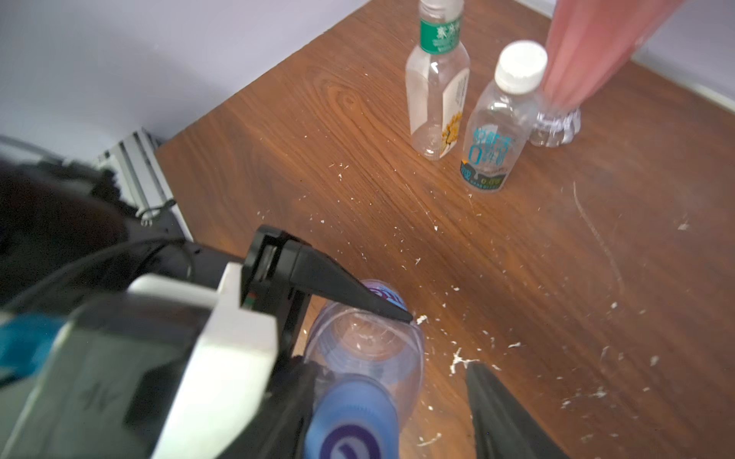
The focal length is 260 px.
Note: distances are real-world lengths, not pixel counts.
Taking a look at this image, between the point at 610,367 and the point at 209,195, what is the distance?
0.588m

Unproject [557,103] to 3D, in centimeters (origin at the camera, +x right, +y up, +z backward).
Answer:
(22.4, 15.1, -32.5)

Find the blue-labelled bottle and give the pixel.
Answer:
[365,346]

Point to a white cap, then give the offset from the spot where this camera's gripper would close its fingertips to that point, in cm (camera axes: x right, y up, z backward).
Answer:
(520, 65), offset (12.5, 19.0, -13.6)

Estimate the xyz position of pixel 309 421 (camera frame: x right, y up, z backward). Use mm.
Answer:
(-25, -61, -89)

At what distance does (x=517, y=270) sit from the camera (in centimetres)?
33.1

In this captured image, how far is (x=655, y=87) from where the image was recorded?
414mm

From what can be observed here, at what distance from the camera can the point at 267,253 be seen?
150mm

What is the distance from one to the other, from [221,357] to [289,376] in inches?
1.01

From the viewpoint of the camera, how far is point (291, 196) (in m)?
0.408

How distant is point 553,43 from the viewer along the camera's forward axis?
270mm

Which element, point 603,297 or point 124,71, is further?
point 124,71

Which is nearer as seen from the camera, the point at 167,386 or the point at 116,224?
the point at 167,386

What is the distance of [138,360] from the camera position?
5.9 cm

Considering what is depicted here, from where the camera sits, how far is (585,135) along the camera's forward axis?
39.4cm

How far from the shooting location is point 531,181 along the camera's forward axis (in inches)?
14.74

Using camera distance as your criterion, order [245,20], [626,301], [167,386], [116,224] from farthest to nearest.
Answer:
[245,20] → [626,301] → [116,224] → [167,386]

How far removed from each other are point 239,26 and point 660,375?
0.777 metres

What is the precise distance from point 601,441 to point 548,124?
14.21 inches
